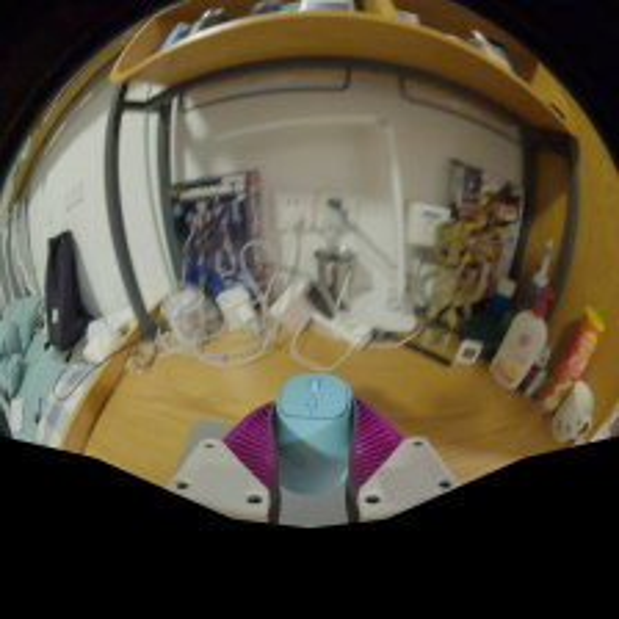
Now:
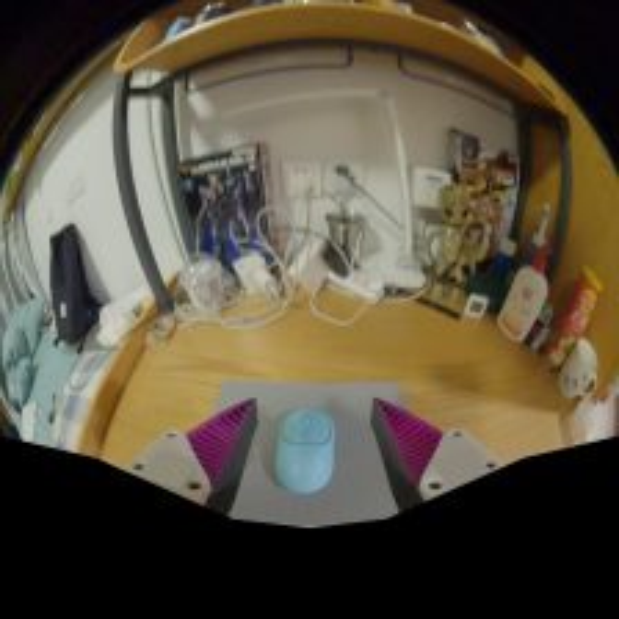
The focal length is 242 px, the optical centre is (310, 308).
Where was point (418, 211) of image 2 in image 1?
[413, 250]
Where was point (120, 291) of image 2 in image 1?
[110, 307]
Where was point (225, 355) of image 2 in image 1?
[200, 392]
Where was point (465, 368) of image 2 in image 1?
[451, 420]
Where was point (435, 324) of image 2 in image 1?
[422, 372]
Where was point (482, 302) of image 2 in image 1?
[475, 348]
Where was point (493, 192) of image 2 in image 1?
[493, 228]
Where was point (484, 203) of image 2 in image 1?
[484, 240]
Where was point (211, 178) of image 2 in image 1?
[199, 205]
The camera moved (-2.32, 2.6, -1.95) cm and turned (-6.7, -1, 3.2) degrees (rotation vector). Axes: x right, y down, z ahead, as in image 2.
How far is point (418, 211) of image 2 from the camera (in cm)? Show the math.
Match in image 1: (413, 250)
Lens distortion: too large to triangulate
Depth ≈ 50.4 cm
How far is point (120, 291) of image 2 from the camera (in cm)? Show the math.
Match in image 1: (110, 307)
Lens distortion: too large to triangulate
Depth ≈ 74.5 cm
